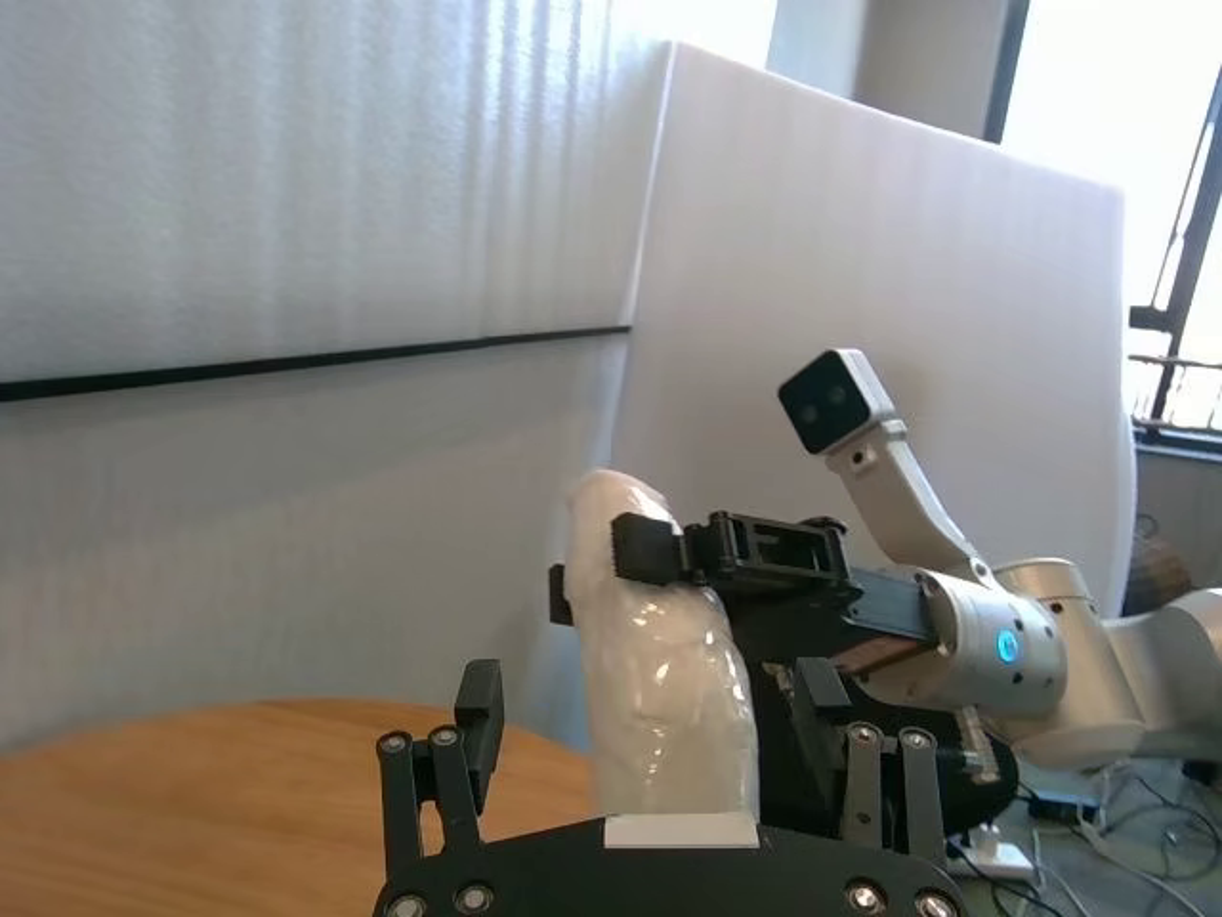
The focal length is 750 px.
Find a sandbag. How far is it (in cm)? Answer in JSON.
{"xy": [671, 709], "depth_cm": 17.7}
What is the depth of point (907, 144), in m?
1.12
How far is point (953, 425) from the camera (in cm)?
116.7
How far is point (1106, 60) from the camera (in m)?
2.39
